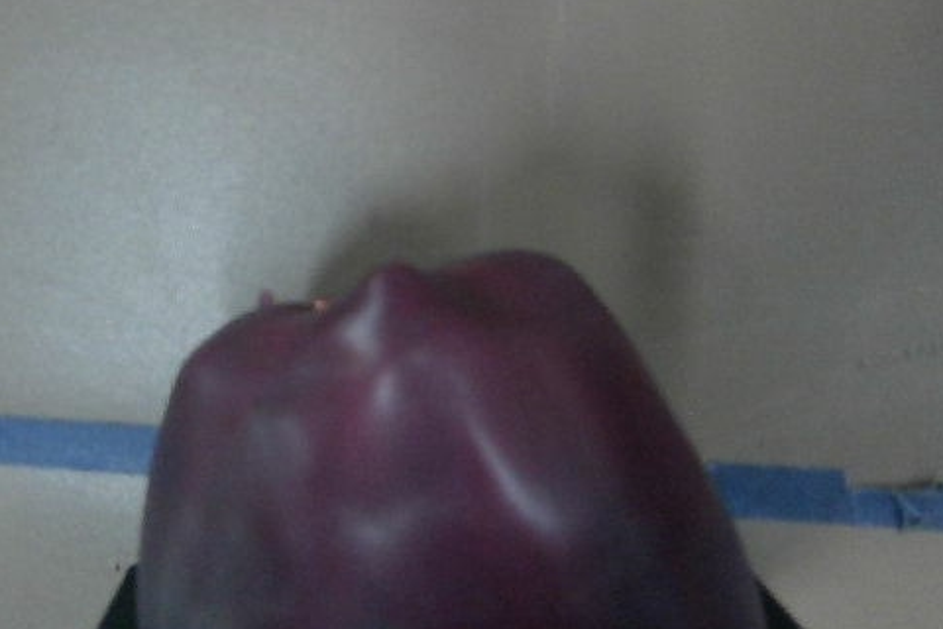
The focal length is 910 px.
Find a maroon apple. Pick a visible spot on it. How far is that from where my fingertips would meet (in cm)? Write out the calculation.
Where the fingertips would meet: at (430, 593), depth ≈ 16.0 cm
Maroon apple: at (433, 512), depth ≈ 11.2 cm
Ahead = object depth − fingertip depth = 11.2 − 16.0 = -4.8 cm
Right of the fingertips ≈ -0.3 cm
Down from the fingertips ≈ -2.8 cm
Distance = √(ahead² + right² + down²) = √((-4.8)² + (-0.3)² + (-2.8)²) = 5.6 cm
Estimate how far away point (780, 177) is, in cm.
13.5
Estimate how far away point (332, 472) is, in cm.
11.5
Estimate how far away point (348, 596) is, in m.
0.111
